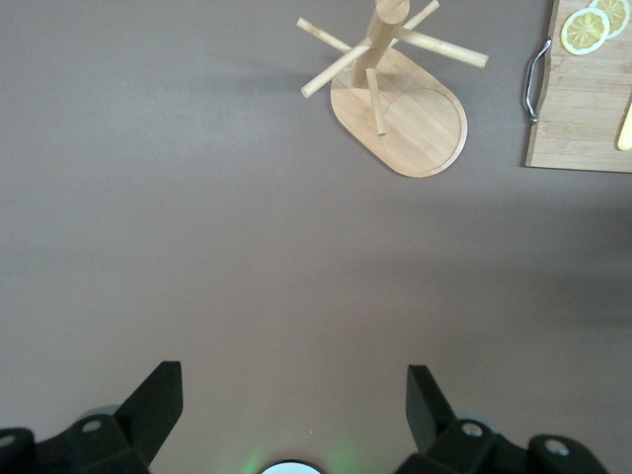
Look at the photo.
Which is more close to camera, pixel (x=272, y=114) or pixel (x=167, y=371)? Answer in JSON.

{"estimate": "pixel (x=167, y=371)"}

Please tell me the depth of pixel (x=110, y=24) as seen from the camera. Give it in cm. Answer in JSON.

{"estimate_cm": 54.3}

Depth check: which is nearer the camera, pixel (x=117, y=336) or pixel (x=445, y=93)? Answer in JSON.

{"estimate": "pixel (x=445, y=93)"}

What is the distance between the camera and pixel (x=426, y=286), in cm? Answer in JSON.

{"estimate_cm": 62.5}

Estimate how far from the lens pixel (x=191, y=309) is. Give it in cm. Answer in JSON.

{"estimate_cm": 63.7}

